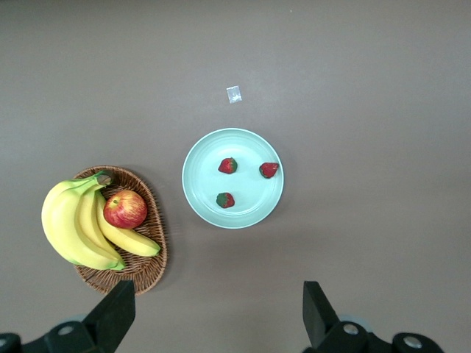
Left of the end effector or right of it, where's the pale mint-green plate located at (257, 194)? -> right
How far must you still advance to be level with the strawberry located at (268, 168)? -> 38.4 centimetres
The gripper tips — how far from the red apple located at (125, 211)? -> 42.7 centimetres
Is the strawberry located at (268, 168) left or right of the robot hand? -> right
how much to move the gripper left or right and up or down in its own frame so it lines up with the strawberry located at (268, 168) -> right: 6.9 centimetres, then up: 5.0 centimetres
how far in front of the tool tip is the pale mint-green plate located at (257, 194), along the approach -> 41.1 centimetres
